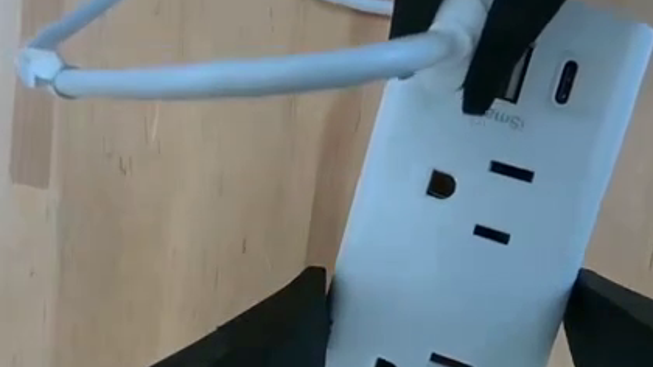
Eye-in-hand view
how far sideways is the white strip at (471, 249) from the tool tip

Right: 0.2 inches

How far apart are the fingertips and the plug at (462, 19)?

2.3 inches

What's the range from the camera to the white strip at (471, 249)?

3.8 inches

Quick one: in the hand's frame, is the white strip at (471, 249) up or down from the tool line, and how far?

Up: 0.6 inches

